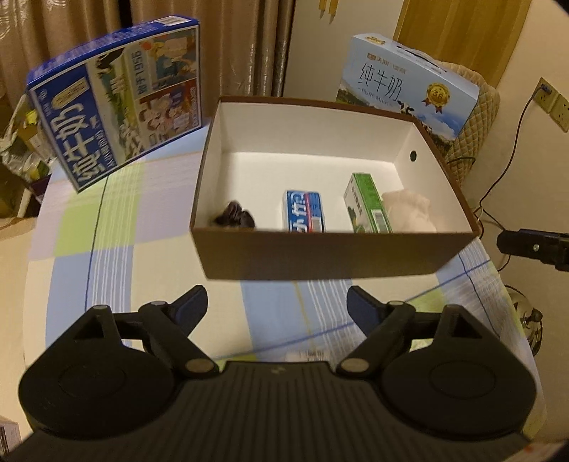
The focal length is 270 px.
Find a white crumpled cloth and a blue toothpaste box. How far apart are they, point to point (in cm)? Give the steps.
White crumpled cloth: pixel (409, 210), depth ≈ 35.7 cm
Blue toothpaste box: pixel (304, 211), depth ≈ 36.2 cm
Difference in the image plane ≈ 15.7 cm
Depth difference = 36.2 - 35.7 = 0.5 cm
Total distance = √(difference in the image plane² + depth difference²) = √(15.7² + 0.5²) = 15.7 cm
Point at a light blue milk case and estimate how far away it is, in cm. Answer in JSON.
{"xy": [409, 85], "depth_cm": 41.3}
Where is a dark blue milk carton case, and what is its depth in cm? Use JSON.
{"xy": [117, 96], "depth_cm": 31.5}
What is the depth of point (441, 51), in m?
0.48
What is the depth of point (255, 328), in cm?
29.9
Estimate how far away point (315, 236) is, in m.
0.24
